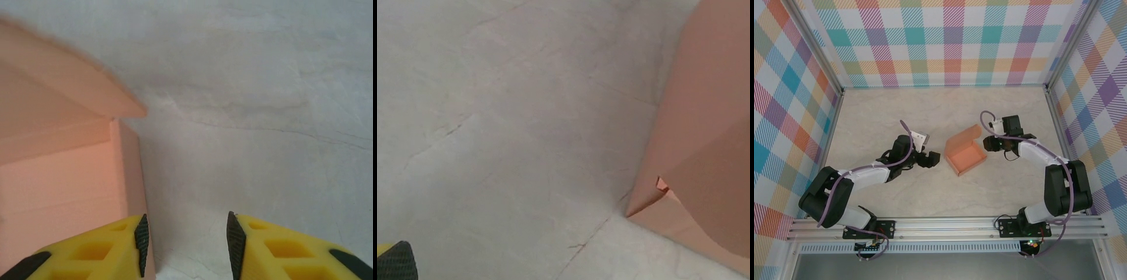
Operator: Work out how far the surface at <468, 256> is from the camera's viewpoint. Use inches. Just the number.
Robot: 6.4
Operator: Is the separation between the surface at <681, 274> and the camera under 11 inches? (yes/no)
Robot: Yes
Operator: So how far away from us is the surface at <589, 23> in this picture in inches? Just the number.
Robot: 9.2
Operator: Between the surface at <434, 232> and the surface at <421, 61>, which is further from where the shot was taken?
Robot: surface at <421, 61>
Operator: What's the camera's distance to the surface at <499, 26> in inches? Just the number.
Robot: 8.4
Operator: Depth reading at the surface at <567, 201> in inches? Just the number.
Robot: 7.3
